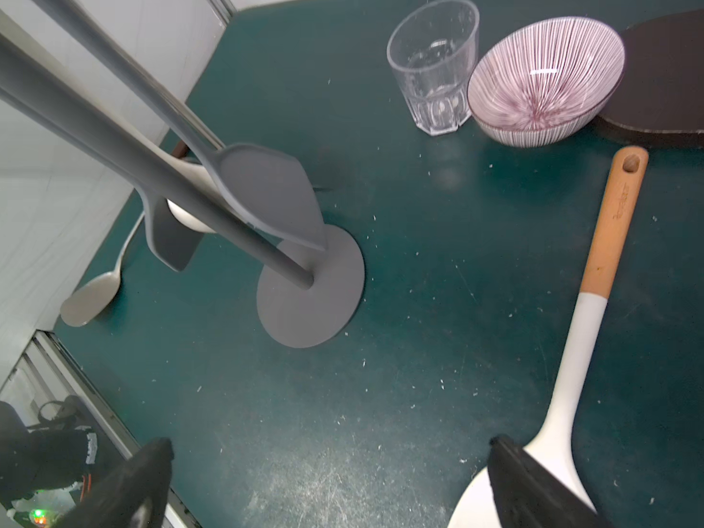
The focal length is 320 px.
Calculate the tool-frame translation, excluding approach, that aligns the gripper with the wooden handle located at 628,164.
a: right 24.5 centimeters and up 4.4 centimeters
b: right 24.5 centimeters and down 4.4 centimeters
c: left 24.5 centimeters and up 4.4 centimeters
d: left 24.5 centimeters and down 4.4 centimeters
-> a
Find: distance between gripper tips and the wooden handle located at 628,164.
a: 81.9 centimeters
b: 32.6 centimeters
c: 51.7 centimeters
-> b
